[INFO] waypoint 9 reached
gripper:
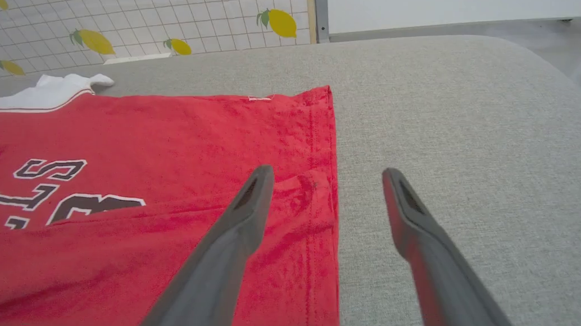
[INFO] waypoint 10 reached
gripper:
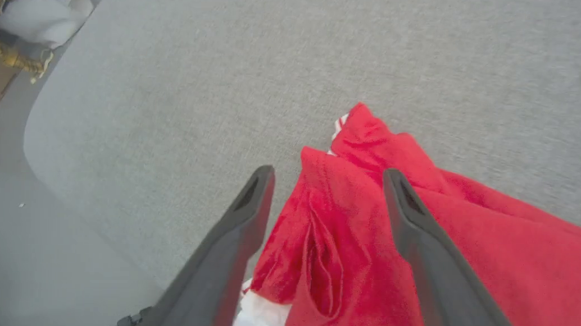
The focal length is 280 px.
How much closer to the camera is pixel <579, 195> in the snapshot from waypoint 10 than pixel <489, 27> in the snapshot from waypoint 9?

0.870 m

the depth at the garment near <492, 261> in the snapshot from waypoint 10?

About 0.126 m

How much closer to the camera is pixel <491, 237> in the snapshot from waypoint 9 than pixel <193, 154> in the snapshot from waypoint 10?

0.070 m

